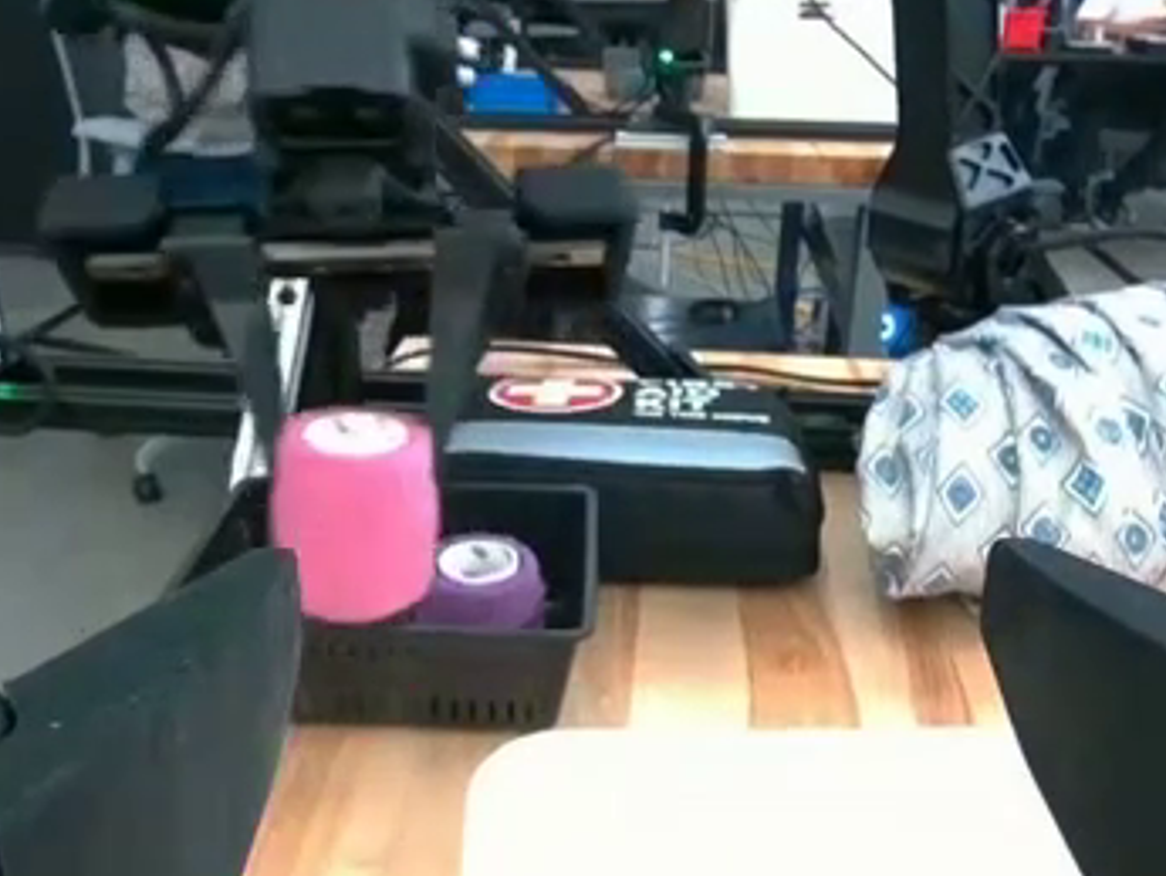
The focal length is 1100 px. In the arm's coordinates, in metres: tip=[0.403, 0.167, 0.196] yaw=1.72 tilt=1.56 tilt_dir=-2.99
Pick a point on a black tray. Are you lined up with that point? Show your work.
Black tray: at (505, 647)
Spot straight below the gripper: below the image
Error right in the image: about -0.039 m
Error up in the image: about 0.232 m
Image right, in the arm's axes = (cos(yaw), sin(yaw)) = (cos(1.72), sin(1.72)) = (-0.149, 0.989)
Image up, in the arm's axes = (-sin(yaw), cos(yaw)) = (-0.989, -0.149)
Move = error right * image right + error up * image up = -0.039 * (-0.149, 0.989) + 0.232 * (-0.989, -0.149) = (-0.224, -0.073) m
New position = tip + move = (0.403, 0.167) + (-0.224, -0.073) = (0.179, 0.094) m
Length of the move = sqrt((-0.224)^2 + (-0.073)^2) = 0.236 m
Lined up (within 0.02 m)? 0.236 >= 0.02, so no
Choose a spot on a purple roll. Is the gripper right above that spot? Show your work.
Purple roll: at (488, 580)
Spot straight below the gripper: below the image
Error right in the image: about -0.046 m
Error up in the image: about 0.260 m
Image right, in the arm's axes = (cos(yaw), sin(yaw)) = (cos(1.72), sin(1.72)) = (-0.149, 0.989)
Image up, in the arm's axes = (-sin(yaw), cos(yaw)) = (-0.989, -0.149)
Move = error right * image right + error up * image up = -0.046 * (-0.149, 0.989) + 0.260 * (-0.989, -0.149) = (-0.250, -0.084) m
New position = tip + move = (0.403, 0.167) + (-0.250, -0.084) = (0.153, 0.083) m
Length of the move = sqrt((-0.250)^2 + (-0.084)^2) = 0.264 m
Lined up (within 0.02 m)? 0.264 >= 0.02, so no
